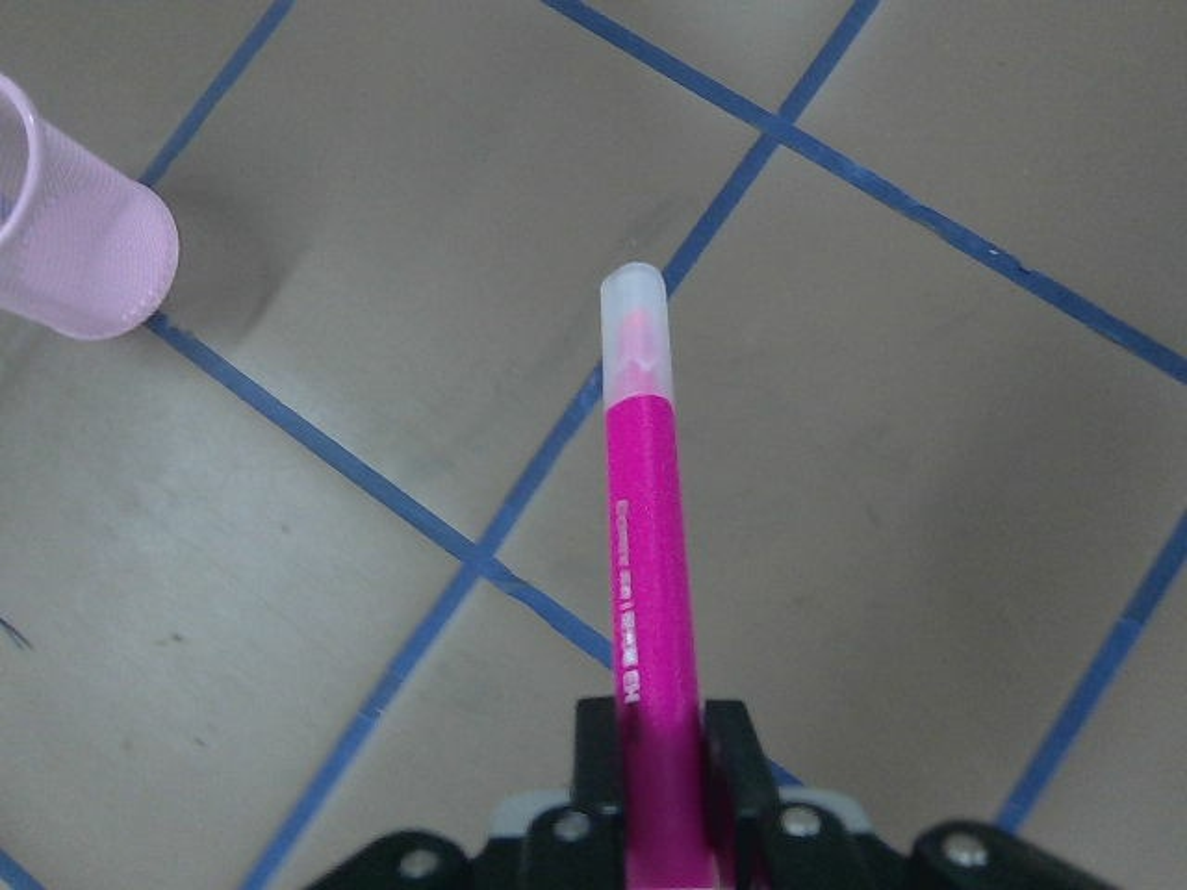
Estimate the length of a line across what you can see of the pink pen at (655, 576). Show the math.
Real size ≈ 1.4 cm
Edge pixels: (613, 579), (687, 574)
Apparent size = √((687 - 613)² + (579 - 574)²) = 74 px
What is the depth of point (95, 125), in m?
0.432
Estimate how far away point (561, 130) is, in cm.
40.5
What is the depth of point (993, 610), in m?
0.355
